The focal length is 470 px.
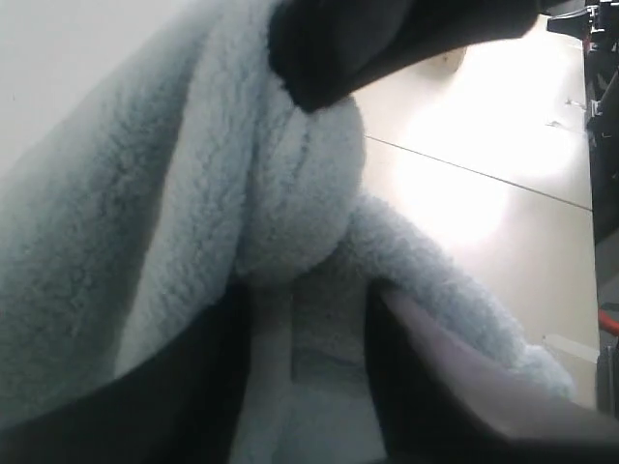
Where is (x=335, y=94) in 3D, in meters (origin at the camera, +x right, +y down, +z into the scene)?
(0.006, -0.024, 0.097)

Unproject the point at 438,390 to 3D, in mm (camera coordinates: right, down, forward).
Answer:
(19, 26, 69)

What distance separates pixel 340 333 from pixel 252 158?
5.0cm

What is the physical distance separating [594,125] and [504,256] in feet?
1.751

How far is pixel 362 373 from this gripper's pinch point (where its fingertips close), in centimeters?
1.6

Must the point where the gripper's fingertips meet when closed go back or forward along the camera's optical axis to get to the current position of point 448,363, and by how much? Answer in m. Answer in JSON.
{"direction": "back", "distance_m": 0.042}

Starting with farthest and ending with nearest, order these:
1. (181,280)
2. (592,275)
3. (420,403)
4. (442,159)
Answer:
(442,159) → (592,275) → (181,280) → (420,403)

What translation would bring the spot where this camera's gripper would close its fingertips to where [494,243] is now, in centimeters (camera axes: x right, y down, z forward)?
(23.3, 0.9, 48.0)

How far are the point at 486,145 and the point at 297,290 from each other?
0.766m

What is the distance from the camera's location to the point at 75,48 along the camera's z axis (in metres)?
0.599

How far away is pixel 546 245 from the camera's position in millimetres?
608

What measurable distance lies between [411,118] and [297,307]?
0.787 metres

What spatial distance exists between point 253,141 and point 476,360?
57mm

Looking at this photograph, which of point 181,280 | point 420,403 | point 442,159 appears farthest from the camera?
point 442,159

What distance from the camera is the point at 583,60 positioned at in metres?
1.300

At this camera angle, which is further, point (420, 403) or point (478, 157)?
point (478, 157)

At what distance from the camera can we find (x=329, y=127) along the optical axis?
9.9cm

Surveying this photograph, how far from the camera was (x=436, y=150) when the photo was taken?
2.538ft

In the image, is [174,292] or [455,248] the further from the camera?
[455,248]

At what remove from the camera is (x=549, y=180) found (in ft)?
2.425

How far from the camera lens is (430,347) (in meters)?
0.083

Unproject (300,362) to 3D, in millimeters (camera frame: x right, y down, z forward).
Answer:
(-2, 38, 120)

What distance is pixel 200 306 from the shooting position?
3.96 inches

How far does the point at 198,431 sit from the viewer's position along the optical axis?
63mm

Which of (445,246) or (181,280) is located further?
(445,246)

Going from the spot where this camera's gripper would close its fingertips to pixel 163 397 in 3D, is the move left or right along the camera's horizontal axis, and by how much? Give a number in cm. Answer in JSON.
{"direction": "left", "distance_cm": 2.1}

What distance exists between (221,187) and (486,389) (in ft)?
0.192
